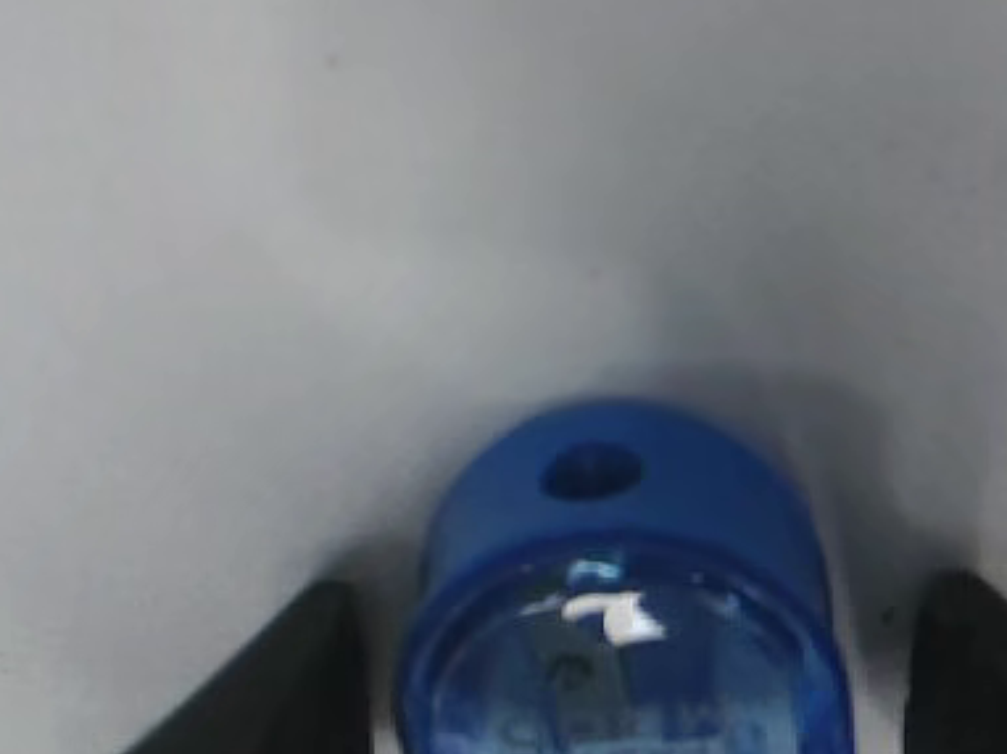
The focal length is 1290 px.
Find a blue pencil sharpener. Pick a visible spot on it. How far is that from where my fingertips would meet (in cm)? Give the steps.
Where the fingertips would meet: at (634, 618), depth ~ 12.1 cm
Blue pencil sharpener: at (620, 697), depth ~ 10.1 cm
Ahead = object depth - fingertip depth = 10.1 - 12.1 = -2.0 cm
Right of the fingertips ~ -0.1 cm
Down from the fingertips ~ 0.2 cm
Total distance = sqrt(ahead**2 + right**2 + down**2) = sqrt((-2.0)**2 + (-0.1)**2 + 0.2**2) = 2.0 cm
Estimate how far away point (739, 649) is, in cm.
9.8
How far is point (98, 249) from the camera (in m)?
0.101
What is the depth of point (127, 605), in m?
0.119
